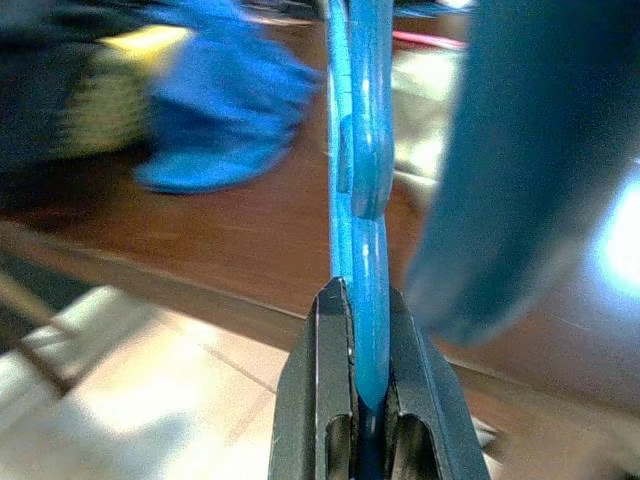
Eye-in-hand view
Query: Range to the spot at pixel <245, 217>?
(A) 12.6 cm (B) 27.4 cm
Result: B
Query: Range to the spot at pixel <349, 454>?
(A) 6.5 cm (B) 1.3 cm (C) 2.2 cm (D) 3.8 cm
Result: A
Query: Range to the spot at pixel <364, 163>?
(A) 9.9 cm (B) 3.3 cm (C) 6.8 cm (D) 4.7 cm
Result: C
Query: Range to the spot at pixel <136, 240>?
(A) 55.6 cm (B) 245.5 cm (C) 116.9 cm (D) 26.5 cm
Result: D
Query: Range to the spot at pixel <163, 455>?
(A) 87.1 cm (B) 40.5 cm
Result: A
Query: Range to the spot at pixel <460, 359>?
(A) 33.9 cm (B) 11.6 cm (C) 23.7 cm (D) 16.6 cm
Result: D
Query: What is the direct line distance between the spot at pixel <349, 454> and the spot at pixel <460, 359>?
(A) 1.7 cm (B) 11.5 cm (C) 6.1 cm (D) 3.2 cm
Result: B
